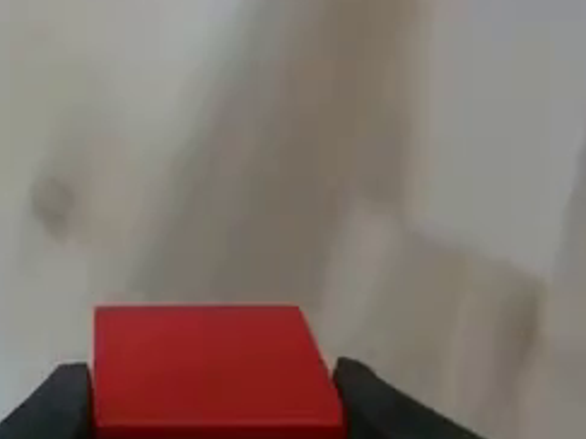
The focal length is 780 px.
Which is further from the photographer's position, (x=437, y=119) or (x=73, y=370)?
(x=437, y=119)

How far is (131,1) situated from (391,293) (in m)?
0.084

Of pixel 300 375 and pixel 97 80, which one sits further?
pixel 97 80

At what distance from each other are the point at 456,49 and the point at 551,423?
85 millimetres

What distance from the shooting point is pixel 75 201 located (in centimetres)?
15.2

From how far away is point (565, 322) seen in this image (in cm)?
17.6

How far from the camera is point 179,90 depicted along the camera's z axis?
16.8 cm

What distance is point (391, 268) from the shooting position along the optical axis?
16.8 cm

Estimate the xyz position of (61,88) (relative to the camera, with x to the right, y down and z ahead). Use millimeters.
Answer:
(-48, -28, 160)

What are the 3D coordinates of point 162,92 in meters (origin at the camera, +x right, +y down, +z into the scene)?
(-0.028, -0.027, 0.167)

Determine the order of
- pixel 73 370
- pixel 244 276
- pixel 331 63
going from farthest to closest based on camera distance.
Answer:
pixel 331 63
pixel 244 276
pixel 73 370

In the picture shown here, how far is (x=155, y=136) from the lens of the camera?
0.162 meters

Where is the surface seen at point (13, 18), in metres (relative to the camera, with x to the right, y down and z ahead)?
(-0.060, -0.044, 0.162)

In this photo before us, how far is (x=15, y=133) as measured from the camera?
153 millimetres

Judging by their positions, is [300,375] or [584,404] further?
[584,404]

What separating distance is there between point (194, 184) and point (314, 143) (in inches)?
1.13

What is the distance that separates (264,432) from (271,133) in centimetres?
9.1

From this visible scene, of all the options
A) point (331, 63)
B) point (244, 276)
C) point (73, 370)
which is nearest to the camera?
point (73, 370)

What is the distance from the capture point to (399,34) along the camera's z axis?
0.624ft

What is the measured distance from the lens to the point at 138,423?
0.087 metres

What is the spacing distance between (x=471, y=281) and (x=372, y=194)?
27mm

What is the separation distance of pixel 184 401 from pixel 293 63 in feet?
0.341

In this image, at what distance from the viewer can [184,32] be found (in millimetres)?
173
